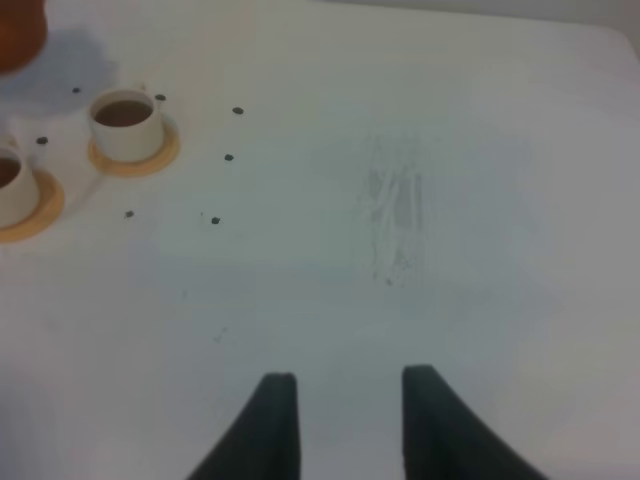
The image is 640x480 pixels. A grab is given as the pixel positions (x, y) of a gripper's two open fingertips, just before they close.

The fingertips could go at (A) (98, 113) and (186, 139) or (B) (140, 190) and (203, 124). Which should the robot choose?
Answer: A

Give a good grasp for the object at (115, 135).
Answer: [[80, 147], [177, 129]]

